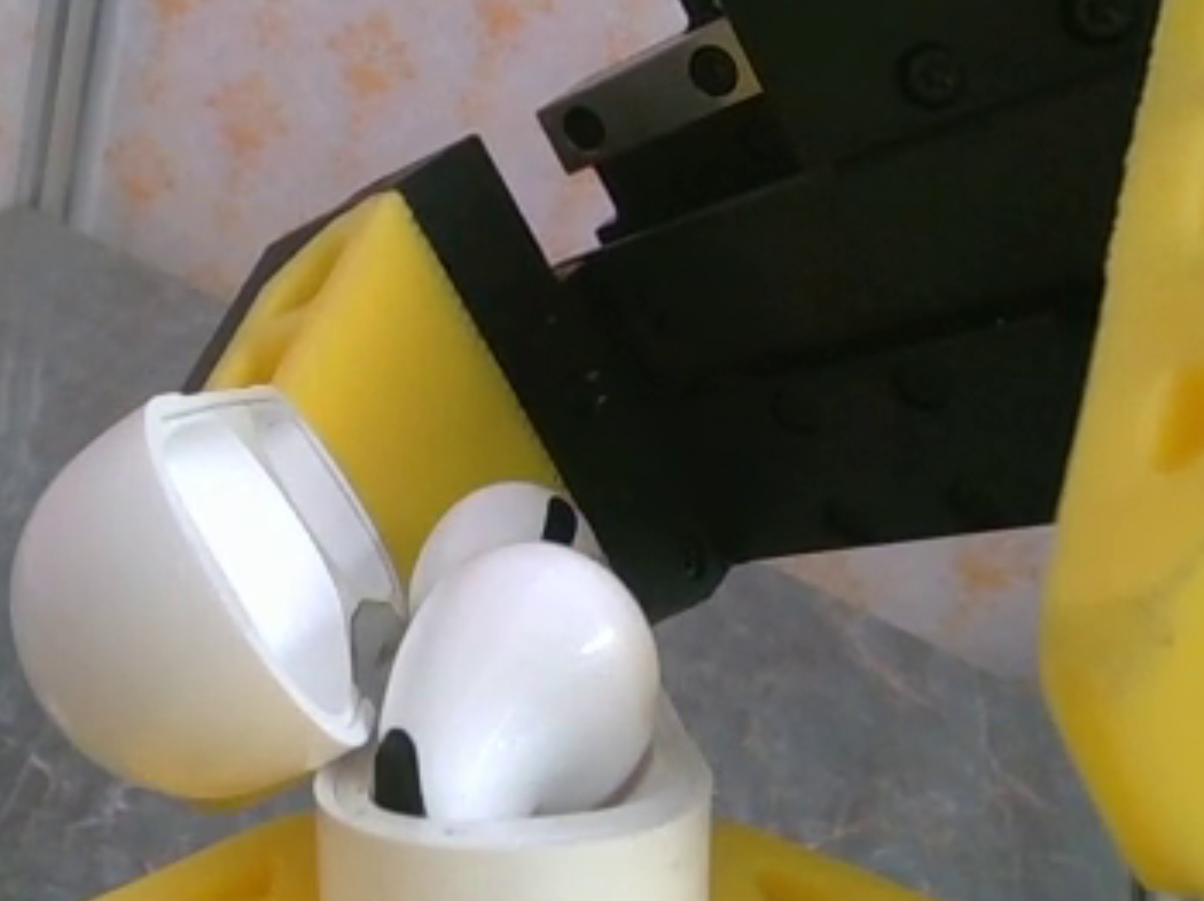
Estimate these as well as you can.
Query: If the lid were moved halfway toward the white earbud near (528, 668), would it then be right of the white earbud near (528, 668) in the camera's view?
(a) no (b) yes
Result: (a) no
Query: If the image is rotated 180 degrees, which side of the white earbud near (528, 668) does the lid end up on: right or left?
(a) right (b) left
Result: (a) right
